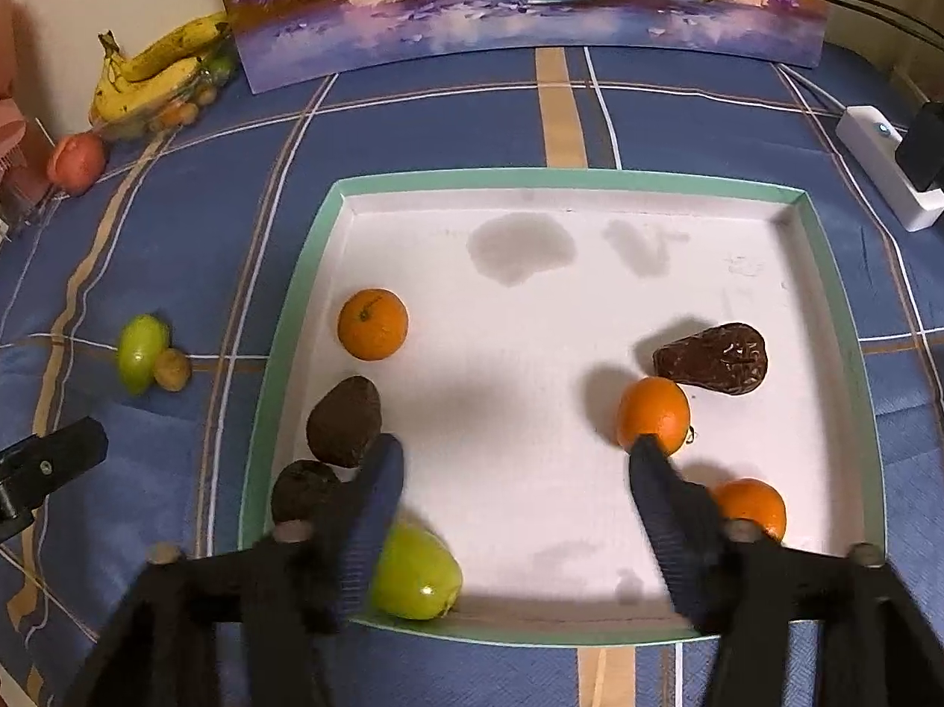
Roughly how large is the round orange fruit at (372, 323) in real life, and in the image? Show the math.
Actual span ≈ 3.4 cm
Opposite edges: (372, 288), (372, 360)
Span in the image = 360 - 288 = 72 px
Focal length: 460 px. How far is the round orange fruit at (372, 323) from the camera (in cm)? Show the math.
Distance from the camera = focal length * actual span / span in the image = 460 * 3.4 / 72 = 21.7 cm
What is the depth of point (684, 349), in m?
0.197
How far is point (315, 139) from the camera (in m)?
0.312
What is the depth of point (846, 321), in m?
0.191
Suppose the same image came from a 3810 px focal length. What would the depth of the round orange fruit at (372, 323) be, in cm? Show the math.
Distance from the camera = focal length * actual span / span in the image = 3810 * 3.4 / 72 = 179.9 cm
